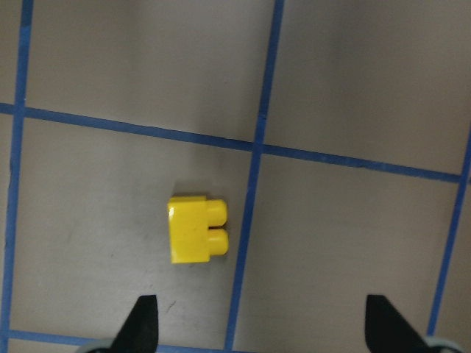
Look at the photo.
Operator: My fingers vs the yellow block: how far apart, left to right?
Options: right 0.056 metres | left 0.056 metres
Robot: left 0.056 metres
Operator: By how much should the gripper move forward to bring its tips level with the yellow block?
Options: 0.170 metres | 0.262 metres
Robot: 0.170 metres
